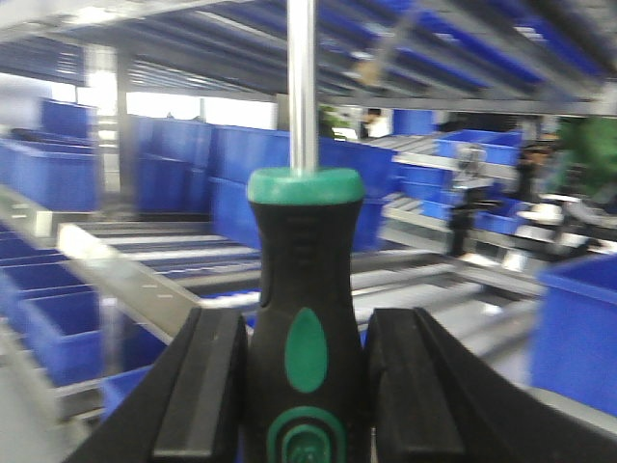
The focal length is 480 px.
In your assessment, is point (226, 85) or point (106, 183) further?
point (226, 85)

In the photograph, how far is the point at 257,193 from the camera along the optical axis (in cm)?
10.7

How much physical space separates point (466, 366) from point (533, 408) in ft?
0.046

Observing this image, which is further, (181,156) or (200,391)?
(181,156)

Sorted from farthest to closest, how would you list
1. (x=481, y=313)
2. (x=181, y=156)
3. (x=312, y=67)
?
(x=181, y=156)
(x=481, y=313)
(x=312, y=67)

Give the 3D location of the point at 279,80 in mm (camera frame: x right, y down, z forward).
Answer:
(-92, -421, 1475)

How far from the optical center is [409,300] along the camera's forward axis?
111.4 centimetres

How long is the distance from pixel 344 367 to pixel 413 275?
1239mm

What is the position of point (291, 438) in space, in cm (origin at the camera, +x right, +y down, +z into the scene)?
(-0.4, 4.6, 10.0)

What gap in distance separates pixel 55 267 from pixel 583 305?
209.6cm

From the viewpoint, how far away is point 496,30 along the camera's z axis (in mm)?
809

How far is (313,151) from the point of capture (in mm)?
135

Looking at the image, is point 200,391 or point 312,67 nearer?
point 200,391

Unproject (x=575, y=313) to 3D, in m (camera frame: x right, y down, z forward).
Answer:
(0.320, 0.118, 0.578)

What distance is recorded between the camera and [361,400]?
0.338ft

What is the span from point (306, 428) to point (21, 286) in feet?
6.879

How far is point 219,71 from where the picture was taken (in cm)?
133.9

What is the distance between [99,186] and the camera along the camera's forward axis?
51.54 inches

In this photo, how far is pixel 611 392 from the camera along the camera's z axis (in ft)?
1.824

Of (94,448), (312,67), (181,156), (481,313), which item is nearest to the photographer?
(94,448)

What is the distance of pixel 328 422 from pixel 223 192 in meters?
1.338

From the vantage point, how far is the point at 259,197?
10.7 cm

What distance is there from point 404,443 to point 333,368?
33 mm
